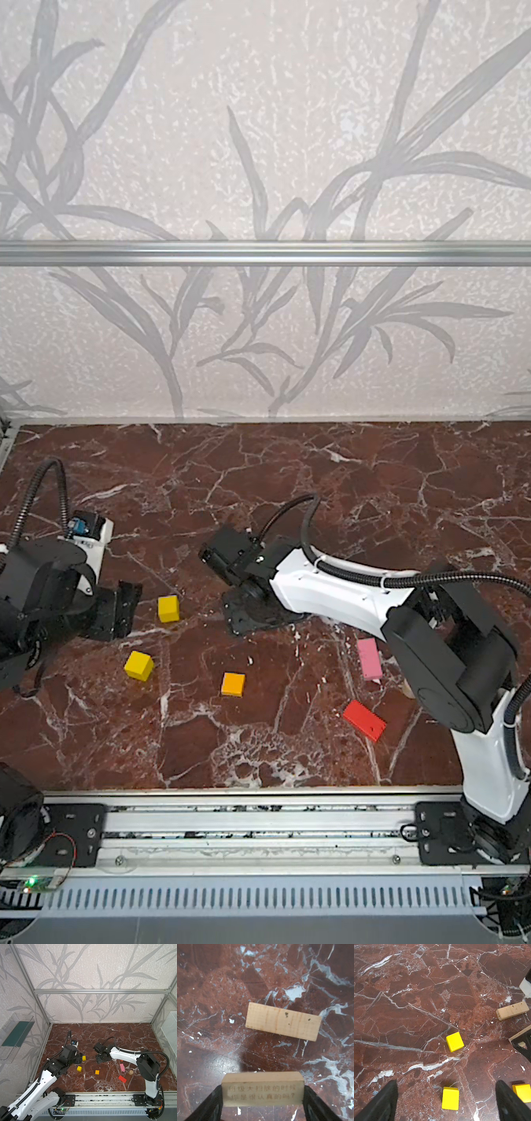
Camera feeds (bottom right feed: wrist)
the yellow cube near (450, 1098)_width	3.1 centimeters.
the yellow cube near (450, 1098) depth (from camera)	23.9 centimeters.
